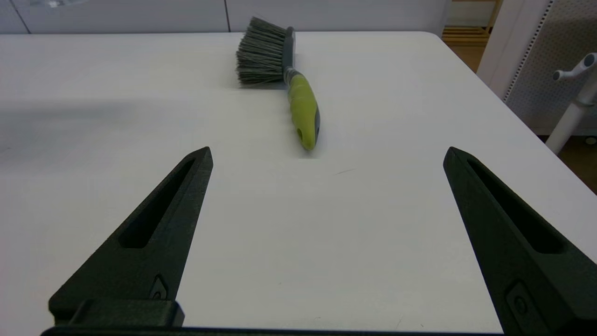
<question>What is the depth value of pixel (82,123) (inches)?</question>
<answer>15.8</answer>
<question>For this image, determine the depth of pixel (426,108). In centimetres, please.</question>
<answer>41.8</answer>
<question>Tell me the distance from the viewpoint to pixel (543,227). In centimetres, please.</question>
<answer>8.8</answer>
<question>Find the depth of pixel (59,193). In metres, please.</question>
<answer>0.316</answer>
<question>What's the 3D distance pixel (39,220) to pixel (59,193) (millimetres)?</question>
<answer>34</answer>
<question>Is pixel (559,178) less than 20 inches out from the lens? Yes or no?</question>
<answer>Yes</answer>
